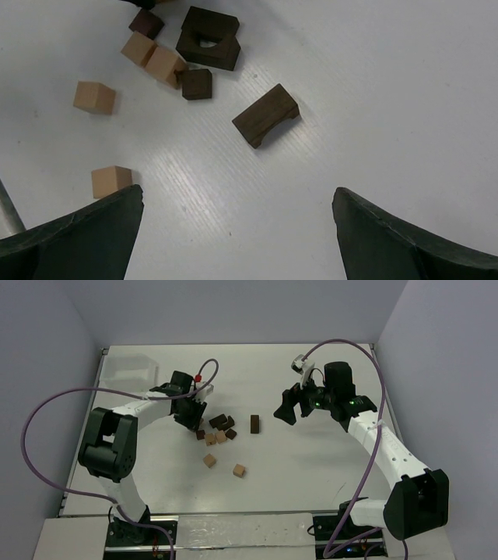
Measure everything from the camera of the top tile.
Question: The lone dark arch block at (265, 114) is on the left or the right of the end effector?
Answer: Right

Question: Along the approach axis only, how far from the fingertips to the lone dark arch block at (265, 114)? Measure in centimetres.
Answer: 15.0 centimeters

